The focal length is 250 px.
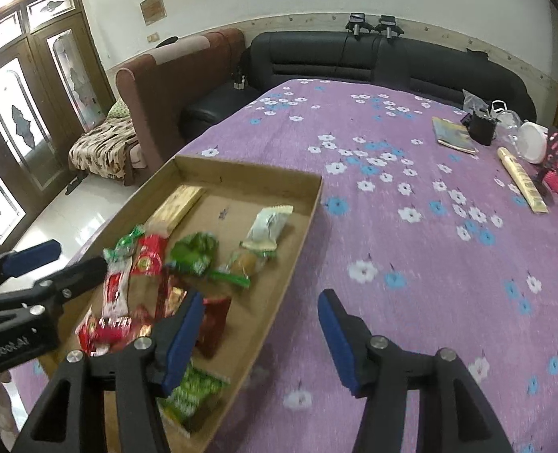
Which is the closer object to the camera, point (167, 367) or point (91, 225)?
point (167, 367)

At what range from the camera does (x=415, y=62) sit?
939mm

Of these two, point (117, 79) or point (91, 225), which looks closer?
point (117, 79)

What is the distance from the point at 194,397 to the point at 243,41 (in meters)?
1.957

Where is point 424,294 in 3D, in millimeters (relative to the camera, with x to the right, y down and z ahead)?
(130, 59, 185)

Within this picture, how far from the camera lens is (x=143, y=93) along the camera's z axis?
37.30 inches

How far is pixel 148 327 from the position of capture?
0.151 meters

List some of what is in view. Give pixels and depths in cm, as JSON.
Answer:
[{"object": "pale wrapped snack", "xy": [269, 227], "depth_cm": 22.6}]

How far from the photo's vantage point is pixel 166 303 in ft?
0.547

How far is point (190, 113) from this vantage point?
1.184 m

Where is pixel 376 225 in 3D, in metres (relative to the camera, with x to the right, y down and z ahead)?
(0.101, -0.001, 0.241)

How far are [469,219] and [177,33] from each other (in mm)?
2402

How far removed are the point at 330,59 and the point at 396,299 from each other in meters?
1.395

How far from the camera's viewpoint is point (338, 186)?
0.286 m

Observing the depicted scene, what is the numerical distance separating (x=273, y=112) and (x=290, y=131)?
0.305ft

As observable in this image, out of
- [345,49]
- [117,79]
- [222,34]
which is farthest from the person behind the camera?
[222,34]

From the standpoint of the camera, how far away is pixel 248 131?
0.394 m

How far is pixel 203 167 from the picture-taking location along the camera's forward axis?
295mm
